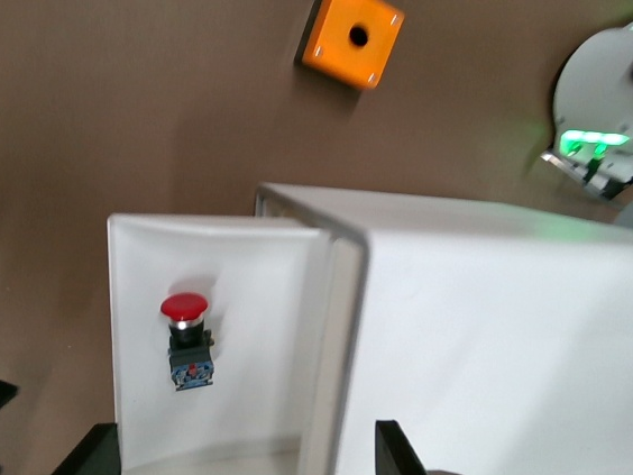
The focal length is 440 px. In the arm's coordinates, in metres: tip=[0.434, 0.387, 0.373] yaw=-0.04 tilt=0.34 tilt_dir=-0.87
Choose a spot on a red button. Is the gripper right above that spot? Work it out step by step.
Red button: pixel (182, 308)
Where the gripper would land: (202, 266)
Gap right in the image ≈ -0.018 m
Gap up in the image ≈ -0.015 m
Image right, in the arm's axes = (cos(yaw), sin(yaw)) = (cos(-0.04), sin(-0.04)) = (0.999, -0.040)
Image up, in the arm's axes = (-sin(yaw), cos(yaw)) = (0.040, 0.999)
Move = gap right · image right + gap up · image up = -0.018 · (0.999, -0.040) + (-0.015) · (0.040, 0.999) = (-0.019, -0.014) m
Target = tip + move = (0.434, 0.387) + (-0.019, -0.014) = (0.415, 0.373) m
Distance to move = √((-0.019)² + (-0.014)²) = 0.024 m
Lined up (within 0.02 m)? 0.024 ≥ 0.02, so no
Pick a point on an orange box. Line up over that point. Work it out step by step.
Orange box: pixel (355, 33)
Where the gripper would land: (202, 266)
Gap right in the image ≈ 0.175 m
Gap up in the image ≈ 0.182 m
Image right, in the arm's axes = (cos(yaw), sin(yaw)) = (cos(-0.04), sin(-0.04)) = (0.999, -0.040)
Image up, in the arm's axes = (-sin(yaw), cos(yaw)) = (0.040, 0.999)
Move = gap right · image right + gap up · image up = 0.175 · (0.999, -0.040) + 0.182 · (0.040, 0.999) = (0.182, 0.175) m
Target = tip + move = (0.434, 0.387) + (0.182, 0.175) = (0.616, 0.562) m
Distance to move = √(0.182² + 0.175²) = 0.252 m
Lined up before the move (within 0.02 m)? 0.252 ≥ 0.02, so no
